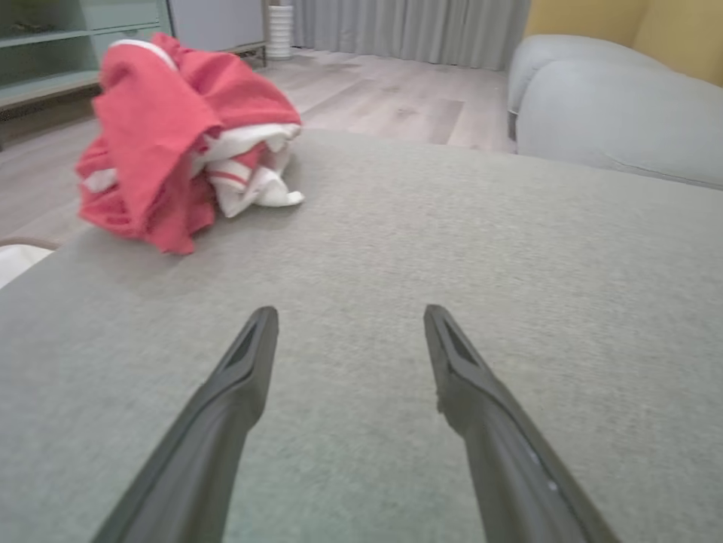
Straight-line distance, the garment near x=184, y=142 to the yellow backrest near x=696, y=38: 2.12 m.
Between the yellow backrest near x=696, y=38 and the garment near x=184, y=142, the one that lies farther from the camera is the yellow backrest.
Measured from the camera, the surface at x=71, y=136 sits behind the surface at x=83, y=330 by 1.23 m.
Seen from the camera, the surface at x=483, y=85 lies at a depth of 2.65 m.
